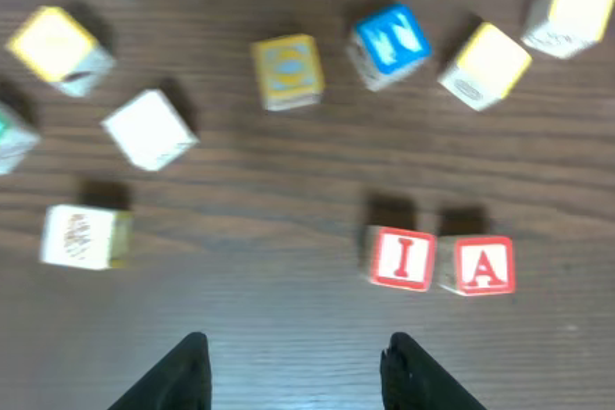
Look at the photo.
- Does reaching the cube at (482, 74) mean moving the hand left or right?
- The cube at (482, 74)? right.
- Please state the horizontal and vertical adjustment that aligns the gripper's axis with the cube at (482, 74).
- Go 100 mm right and 27 mm up.
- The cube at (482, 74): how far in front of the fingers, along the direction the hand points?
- 172 mm more.
